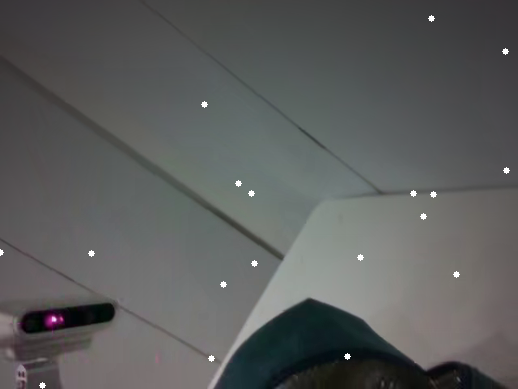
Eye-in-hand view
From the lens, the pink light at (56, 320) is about 40.4 cm away.
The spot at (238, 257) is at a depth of 133.2 cm.
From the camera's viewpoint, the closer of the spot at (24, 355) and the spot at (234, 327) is the spot at (24, 355).
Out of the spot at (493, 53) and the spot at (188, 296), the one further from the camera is the spot at (188, 296).
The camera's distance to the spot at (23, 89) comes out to 116.1 cm.
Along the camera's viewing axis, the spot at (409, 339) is 45.3 cm out.
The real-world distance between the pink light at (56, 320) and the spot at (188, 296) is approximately 91.9 cm.
